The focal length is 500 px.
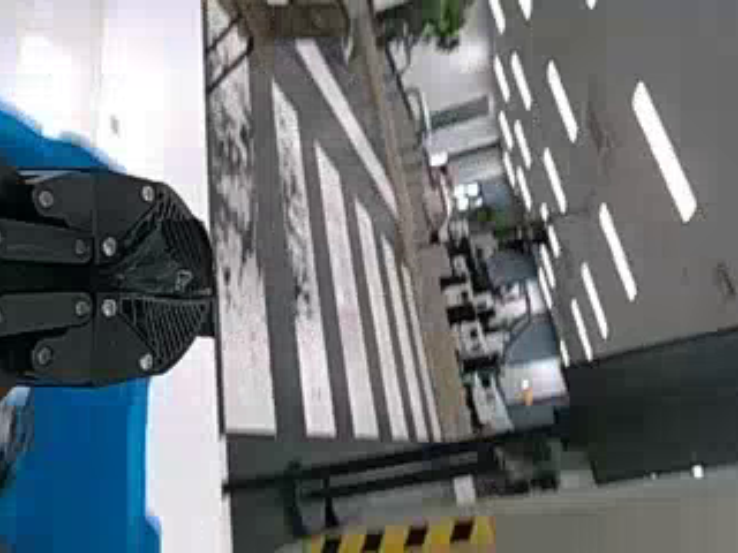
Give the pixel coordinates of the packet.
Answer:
(151, 275)

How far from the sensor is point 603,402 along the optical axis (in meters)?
1.375

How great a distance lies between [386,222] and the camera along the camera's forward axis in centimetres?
610.6

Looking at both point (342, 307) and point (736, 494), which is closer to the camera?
point (736, 494)

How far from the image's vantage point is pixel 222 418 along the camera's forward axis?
1.816 meters

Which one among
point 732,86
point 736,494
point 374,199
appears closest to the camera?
point 736,494

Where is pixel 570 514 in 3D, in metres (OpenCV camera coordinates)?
(0.765, 0.908, 1.899)

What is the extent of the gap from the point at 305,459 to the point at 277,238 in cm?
114.9

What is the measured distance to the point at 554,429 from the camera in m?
1.320

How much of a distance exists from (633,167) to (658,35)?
148.5cm

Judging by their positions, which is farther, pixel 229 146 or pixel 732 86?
pixel 732 86

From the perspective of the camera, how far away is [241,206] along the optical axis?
2.395m

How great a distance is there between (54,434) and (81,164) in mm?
154

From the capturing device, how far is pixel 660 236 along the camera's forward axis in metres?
4.774

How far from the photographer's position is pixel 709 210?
12.311 feet

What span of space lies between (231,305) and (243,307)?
90 millimetres

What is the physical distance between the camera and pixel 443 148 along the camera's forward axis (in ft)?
27.457

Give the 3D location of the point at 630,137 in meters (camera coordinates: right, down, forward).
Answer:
(2.542, -1.359, 4.855)
